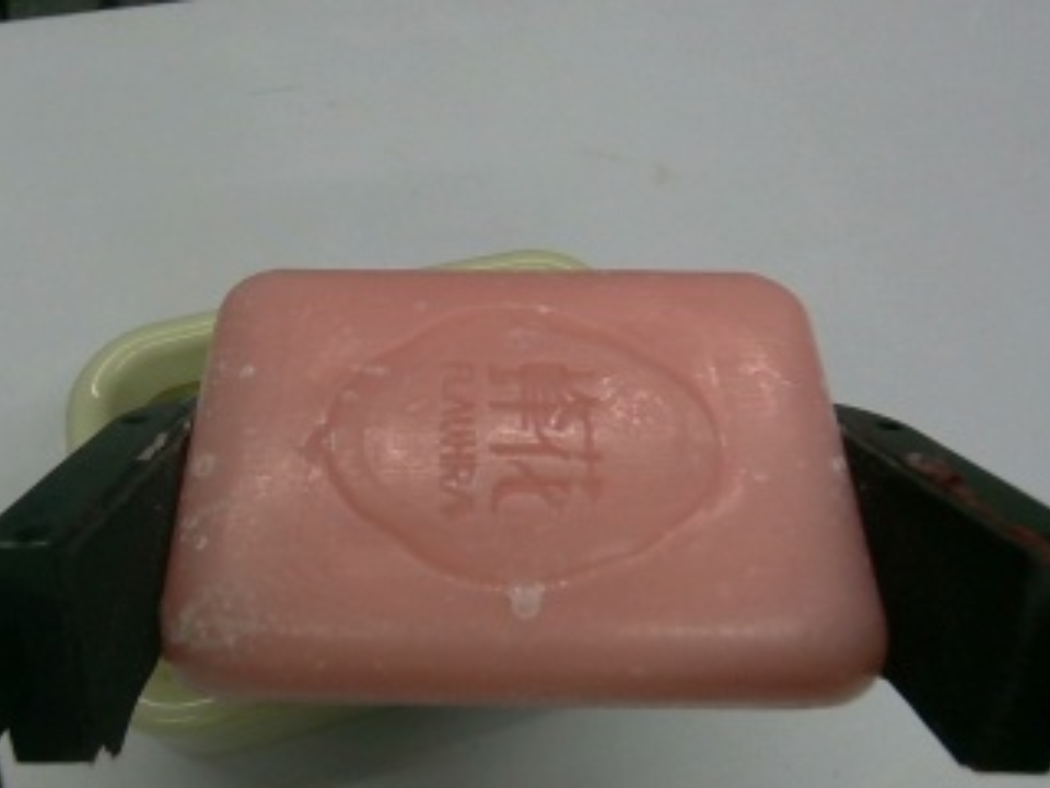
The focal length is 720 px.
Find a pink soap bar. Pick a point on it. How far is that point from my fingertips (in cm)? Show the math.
Where the fingertips would meet: at (487, 441), depth ≈ 11.4 cm
Pink soap bar: at (520, 484), depth ≈ 7.6 cm
Forward = object depth - fingertip depth = 7.6 - 11.4 = -3.8 cm
Right of the fingertips ≈ 0.0 cm
Down from the fingertips ≈ 0.2 cm
Distance = √(forward² + right² + down²) = √((-3.8)² + 0.0² + 0.2²) = 3.8 cm
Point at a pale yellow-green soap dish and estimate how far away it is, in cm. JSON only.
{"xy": [126, 372], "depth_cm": 15.1}
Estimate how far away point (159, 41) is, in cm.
24.8
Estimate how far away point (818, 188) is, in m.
0.224
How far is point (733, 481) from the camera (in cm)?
7.6
